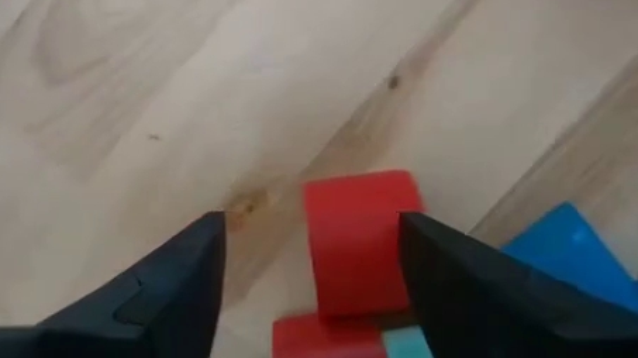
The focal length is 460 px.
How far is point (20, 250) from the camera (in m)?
0.14
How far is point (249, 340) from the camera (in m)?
0.14
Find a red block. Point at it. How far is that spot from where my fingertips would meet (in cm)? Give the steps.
Where the fingertips would meet: at (307, 235), depth ≈ 11.0 cm
Red block: at (354, 205), depth ≈ 11.7 cm
Ahead = object depth − fingertip depth = 11.7 − 11.0 = 0.7 cm
Right of the fingertips ≈ 1.3 cm
Down from the fingertips ≈ -0.6 cm
Distance = √(ahead² + right² + down²) = √(0.7² + 1.3² + (-0.6)²) = 1.6 cm
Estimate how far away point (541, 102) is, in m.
0.13
